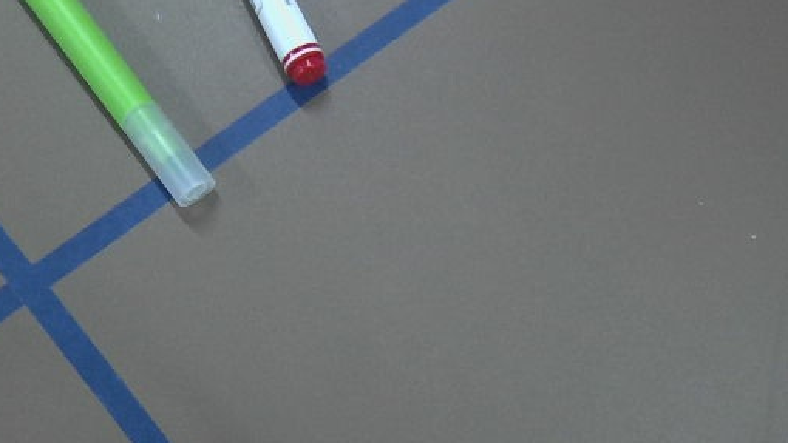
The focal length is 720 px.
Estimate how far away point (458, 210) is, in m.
0.271
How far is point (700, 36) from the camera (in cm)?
29.0
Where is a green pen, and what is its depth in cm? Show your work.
Pixel: (70, 20)
Opposite edges: (80, 75), (115, 49)
Size in the image = √((115 − 80)² + (75 − 49)²) = 44 px
True size ≈ 1.5 cm
Depth = focal length × true size / size in the image = 720 × 1.5 / 44 = 24.5 cm
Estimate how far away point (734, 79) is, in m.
0.289
